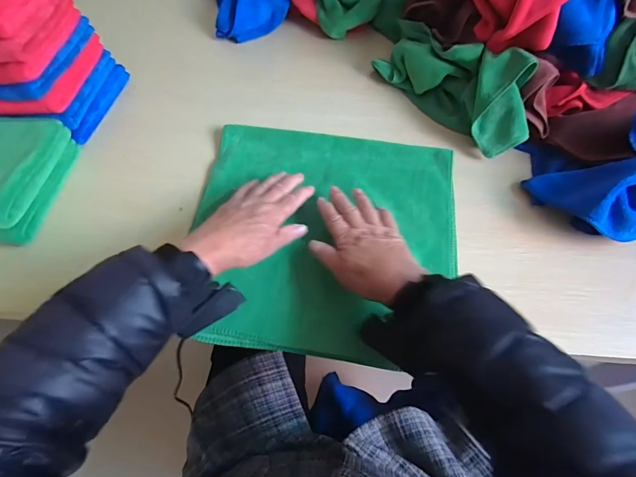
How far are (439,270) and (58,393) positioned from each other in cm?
38.0

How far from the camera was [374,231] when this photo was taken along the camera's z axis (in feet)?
1.331

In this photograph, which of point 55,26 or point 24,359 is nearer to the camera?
point 24,359

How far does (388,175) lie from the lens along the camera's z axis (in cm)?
50.9

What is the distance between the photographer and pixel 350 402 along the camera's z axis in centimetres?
61.3

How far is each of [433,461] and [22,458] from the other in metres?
0.392

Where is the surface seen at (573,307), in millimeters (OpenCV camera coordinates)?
(292, 79, 410)

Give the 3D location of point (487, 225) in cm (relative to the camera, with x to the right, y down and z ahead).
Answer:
(22.7, -1.7, 48.0)

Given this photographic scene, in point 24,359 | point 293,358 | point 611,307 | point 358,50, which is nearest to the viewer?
point 24,359

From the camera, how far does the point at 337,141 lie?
53.6 centimetres

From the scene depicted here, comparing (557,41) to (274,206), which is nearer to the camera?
(274,206)

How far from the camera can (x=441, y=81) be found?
565mm

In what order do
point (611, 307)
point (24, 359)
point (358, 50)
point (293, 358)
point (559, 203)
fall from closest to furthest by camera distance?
point (24, 359)
point (611, 307)
point (559, 203)
point (293, 358)
point (358, 50)

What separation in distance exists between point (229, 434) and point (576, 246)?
50.5 cm

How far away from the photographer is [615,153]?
475mm

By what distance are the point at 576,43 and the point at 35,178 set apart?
721 millimetres

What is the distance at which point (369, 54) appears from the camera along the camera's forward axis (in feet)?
2.316

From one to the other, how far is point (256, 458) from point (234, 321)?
163mm

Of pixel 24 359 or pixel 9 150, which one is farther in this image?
pixel 9 150

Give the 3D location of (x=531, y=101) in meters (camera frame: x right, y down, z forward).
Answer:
(0.297, -0.190, 0.498)

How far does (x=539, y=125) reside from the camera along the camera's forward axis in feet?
1.683

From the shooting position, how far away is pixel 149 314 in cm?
29.4

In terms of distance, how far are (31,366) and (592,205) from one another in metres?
0.570
